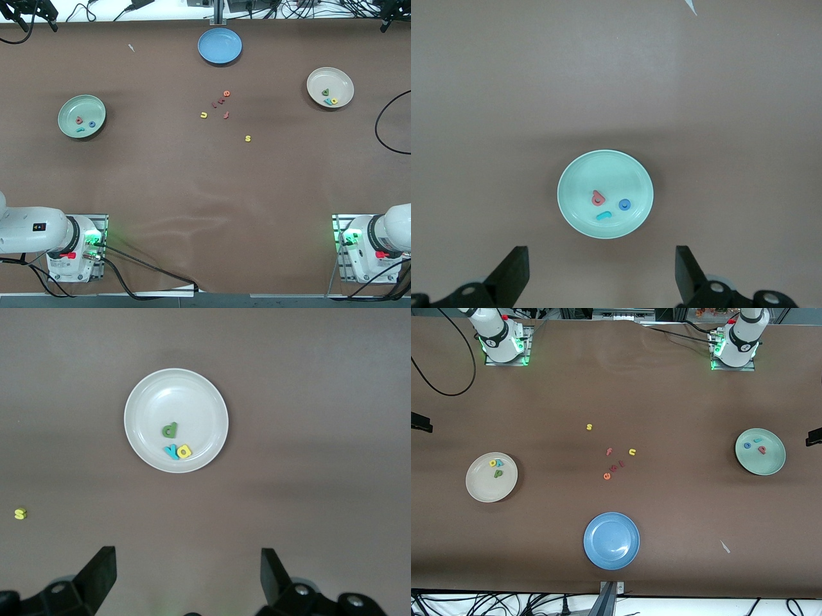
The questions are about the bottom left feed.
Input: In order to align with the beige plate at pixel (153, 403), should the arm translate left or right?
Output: Left.
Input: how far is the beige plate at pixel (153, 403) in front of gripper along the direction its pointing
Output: 335 mm.
